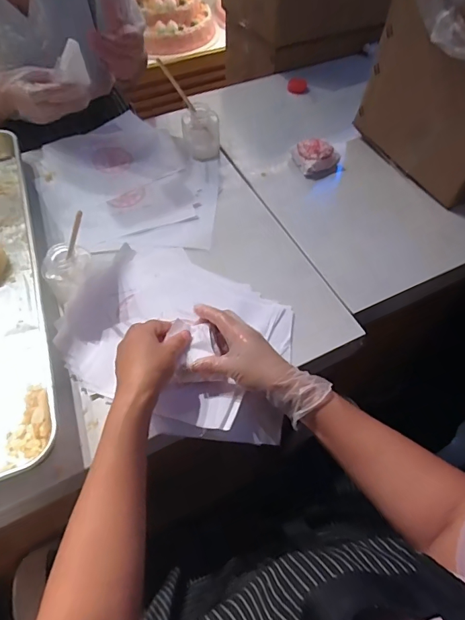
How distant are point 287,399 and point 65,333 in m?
0.283

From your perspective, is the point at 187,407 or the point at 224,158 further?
the point at 224,158

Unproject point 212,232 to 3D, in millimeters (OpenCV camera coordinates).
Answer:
(-31, -121, 651)

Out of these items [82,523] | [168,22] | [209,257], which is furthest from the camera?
[168,22]

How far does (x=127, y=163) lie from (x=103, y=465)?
0.540 meters

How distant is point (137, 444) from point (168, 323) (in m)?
0.164

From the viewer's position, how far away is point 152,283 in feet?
1.945

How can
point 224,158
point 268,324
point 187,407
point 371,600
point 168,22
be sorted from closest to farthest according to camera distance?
point 371,600 → point 187,407 → point 268,324 → point 224,158 → point 168,22

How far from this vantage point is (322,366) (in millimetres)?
546

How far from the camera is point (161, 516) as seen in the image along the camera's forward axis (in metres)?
0.650

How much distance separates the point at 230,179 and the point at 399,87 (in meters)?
0.299

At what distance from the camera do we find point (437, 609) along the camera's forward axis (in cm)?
23.9

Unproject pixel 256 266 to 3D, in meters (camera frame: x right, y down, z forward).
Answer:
(0.035, -0.064, 0.616)

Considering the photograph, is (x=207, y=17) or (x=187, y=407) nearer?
(x=187, y=407)

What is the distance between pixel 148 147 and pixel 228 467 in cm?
57.2

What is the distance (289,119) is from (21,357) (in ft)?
2.272

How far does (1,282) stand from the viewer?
1.929 ft

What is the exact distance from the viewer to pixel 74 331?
523mm

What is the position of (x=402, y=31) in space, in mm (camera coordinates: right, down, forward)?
(243, -398, 597)

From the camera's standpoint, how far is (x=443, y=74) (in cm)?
57.6

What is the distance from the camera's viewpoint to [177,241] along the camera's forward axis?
2.091 ft

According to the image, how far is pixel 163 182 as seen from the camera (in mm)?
703

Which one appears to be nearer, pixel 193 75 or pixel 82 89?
pixel 82 89
